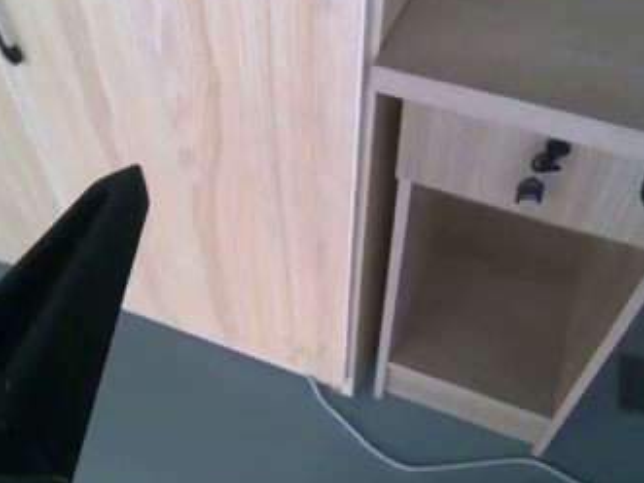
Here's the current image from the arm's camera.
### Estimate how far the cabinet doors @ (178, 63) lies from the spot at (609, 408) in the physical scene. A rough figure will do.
93cm

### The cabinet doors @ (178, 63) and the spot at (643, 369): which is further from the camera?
the spot at (643, 369)

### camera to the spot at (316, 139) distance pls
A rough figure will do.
66cm

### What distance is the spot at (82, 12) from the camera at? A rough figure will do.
64cm

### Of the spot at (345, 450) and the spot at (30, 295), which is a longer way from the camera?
the spot at (345, 450)

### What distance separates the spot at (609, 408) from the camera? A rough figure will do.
111cm

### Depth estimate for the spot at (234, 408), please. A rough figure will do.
112cm

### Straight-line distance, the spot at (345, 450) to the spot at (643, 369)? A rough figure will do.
56cm

